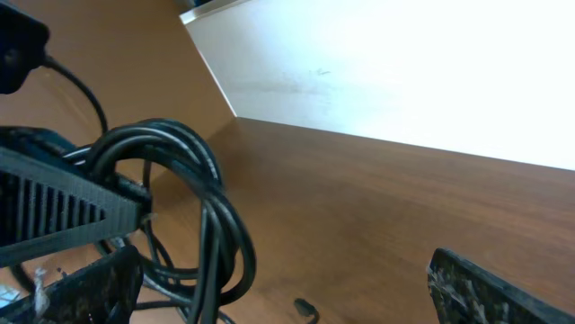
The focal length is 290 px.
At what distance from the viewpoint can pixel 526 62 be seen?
39.6cm

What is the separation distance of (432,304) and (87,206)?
40.1 centimetres

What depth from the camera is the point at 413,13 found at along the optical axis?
45.8 cm

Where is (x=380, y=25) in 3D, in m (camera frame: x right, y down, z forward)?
(0.168, -0.237, 0.510)

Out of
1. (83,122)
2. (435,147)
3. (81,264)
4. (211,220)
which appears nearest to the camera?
(211,220)

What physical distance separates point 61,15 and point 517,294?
1021 mm

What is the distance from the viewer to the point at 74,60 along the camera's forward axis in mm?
786

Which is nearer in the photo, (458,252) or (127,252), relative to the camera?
(127,252)

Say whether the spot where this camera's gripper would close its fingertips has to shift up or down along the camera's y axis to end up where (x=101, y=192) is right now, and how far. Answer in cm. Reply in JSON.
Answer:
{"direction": "up", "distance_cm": 2.0}

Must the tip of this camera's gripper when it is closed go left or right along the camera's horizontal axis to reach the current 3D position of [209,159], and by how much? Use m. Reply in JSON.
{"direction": "left", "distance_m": 0.036}

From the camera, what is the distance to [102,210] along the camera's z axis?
14.2cm

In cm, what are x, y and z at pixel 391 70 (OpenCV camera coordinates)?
(20.0, -17.0, 54.9)

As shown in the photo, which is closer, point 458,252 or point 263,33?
point 458,252

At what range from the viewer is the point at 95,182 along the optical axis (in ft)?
0.470

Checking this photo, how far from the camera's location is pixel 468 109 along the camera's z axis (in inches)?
19.38

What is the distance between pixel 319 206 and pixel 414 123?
25.5 cm

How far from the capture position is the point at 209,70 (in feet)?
3.430

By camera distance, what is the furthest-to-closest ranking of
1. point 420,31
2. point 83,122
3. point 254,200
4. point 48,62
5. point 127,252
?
point 83,122 > point 254,200 > point 420,31 > point 48,62 > point 127,252

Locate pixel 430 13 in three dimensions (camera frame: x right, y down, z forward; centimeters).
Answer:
(22.2, -22.5, 44.1)

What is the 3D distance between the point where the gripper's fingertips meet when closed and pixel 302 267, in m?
0.419

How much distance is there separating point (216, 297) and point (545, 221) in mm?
470

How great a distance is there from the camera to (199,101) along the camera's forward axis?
3.417 ft

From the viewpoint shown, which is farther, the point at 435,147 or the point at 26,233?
the point at 435,147

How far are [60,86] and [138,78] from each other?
20.2cm

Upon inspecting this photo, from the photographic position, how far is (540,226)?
1.296ft

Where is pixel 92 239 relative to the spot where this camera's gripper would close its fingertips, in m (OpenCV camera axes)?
(-0.094, 0.004, 0.047)

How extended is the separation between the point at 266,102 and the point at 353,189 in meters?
0.461
